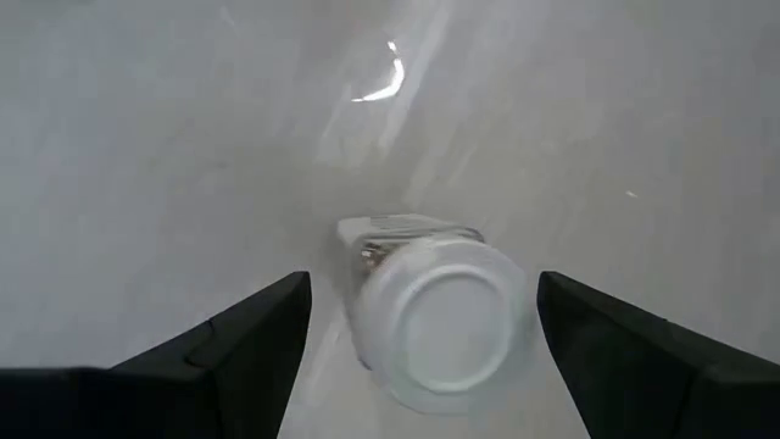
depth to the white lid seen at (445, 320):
3.8 inches
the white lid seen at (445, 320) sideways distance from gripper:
0.1 inches to the right
